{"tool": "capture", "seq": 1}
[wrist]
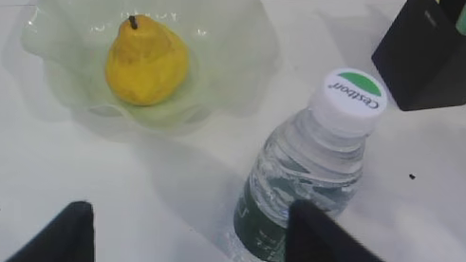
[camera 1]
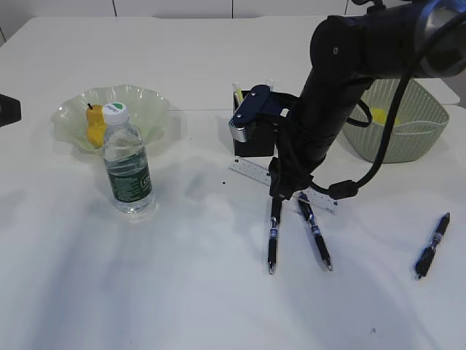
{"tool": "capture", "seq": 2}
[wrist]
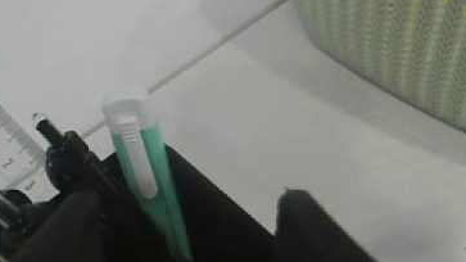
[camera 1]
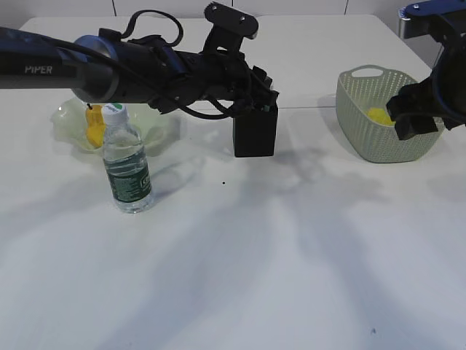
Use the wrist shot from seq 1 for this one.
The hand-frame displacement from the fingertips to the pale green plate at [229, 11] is forty-one millimetres to the right, three millimetres up and three hundred sixty millimetres forward.
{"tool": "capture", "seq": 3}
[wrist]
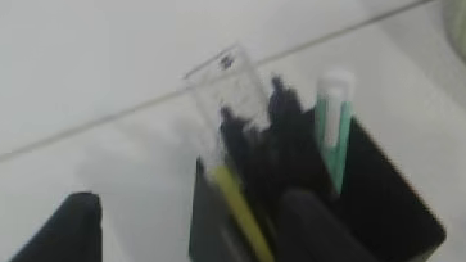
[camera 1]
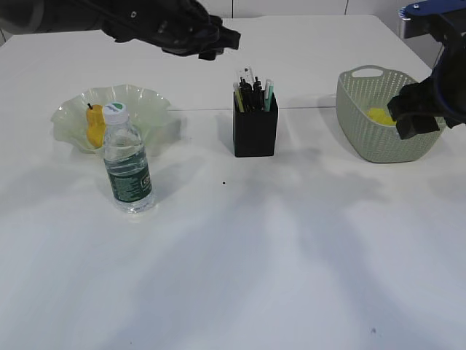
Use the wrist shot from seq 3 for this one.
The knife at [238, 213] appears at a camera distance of two hundred fifty-two millimetres.
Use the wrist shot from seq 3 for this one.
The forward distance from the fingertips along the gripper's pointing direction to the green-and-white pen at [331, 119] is one hundred forty-two millimetres.
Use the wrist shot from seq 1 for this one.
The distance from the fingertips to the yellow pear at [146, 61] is two hundred sixty-five millimetres.
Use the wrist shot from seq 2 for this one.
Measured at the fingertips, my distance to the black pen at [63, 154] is eighty-one millimetres.
